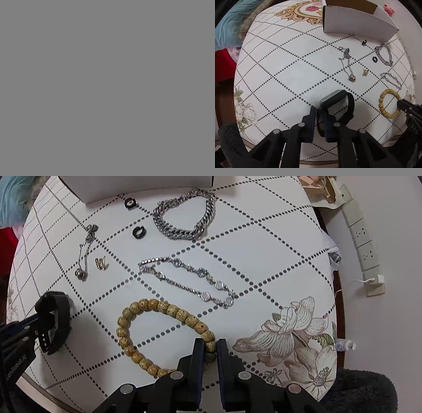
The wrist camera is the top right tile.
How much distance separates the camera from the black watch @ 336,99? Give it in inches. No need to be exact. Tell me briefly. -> The range from the camera to the black watch @ 336,99 is 4 inches.
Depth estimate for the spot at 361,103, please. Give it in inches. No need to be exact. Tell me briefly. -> The spot at 361,103 has a depth from the camera of 5 inches.
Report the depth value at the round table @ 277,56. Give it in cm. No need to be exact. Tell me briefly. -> The distance between the lens and the round table @ 277,56 is 15 centimetres.
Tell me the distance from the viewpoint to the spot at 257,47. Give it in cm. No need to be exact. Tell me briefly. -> The range from the camera to the spot at 257,47 is 16 centimetres.
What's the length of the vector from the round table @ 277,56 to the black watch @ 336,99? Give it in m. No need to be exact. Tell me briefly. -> The distance separating the round table @ 277,56 and the black watch @ 336,99 is roughly 0.14 metres.
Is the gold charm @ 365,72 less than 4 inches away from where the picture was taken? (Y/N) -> N
